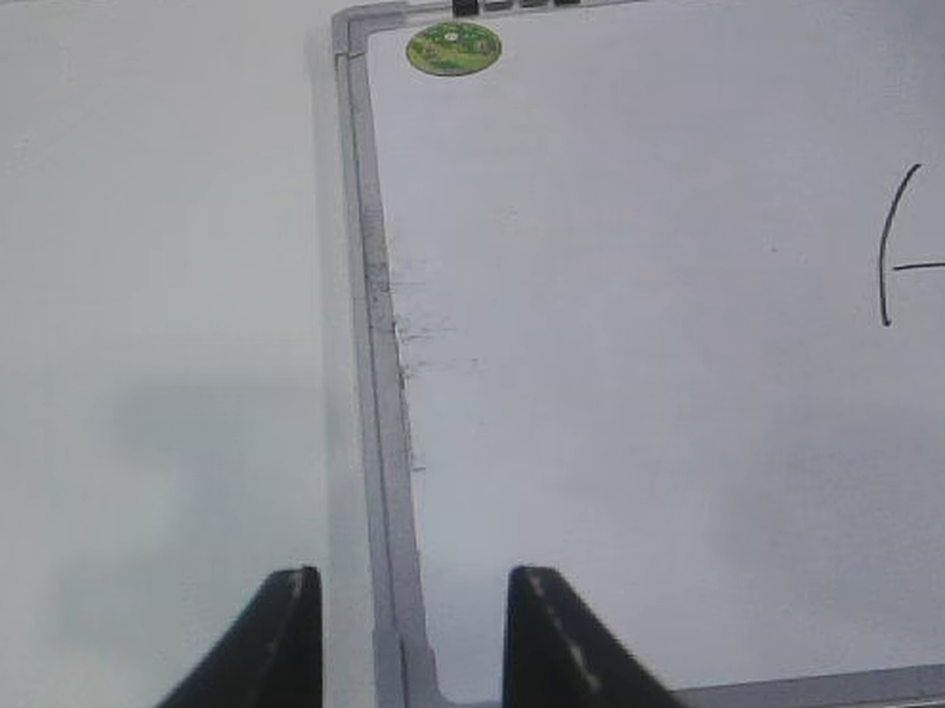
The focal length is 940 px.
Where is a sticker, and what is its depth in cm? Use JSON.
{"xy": [453, 48], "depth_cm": 51.1}
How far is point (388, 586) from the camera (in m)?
0.32
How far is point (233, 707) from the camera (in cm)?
8.4
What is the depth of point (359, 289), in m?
0.41
